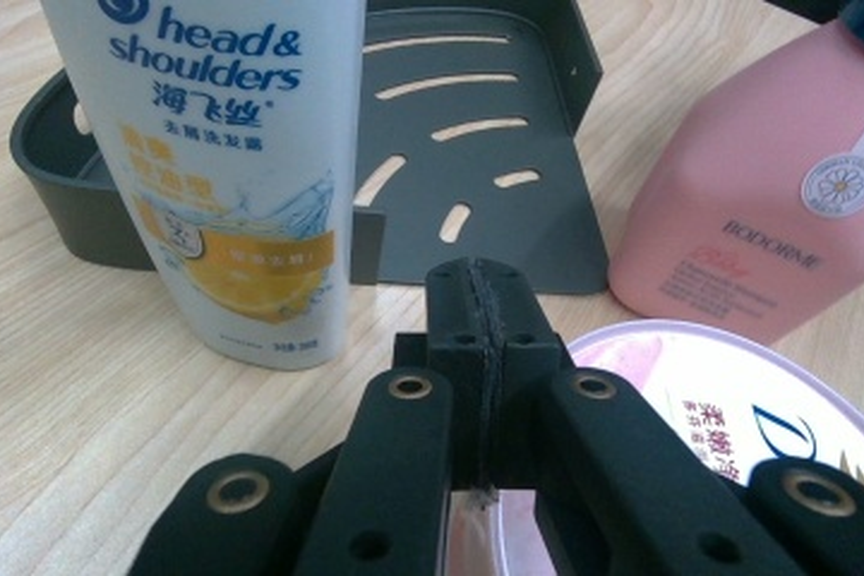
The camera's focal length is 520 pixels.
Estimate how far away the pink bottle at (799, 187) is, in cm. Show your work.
Physical size: about 7.4 cm
Edges: (727, 80), (862, 282)
Size in the image = sqrt((862 - 727)^2 + (282 - 80)^2) = 243 px
Depth = focal length * physical size / size in the image = 520 * 7.4 / 243 = 15.8 cm
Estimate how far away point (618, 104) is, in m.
0.30
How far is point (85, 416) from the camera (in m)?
0.16
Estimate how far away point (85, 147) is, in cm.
20.5
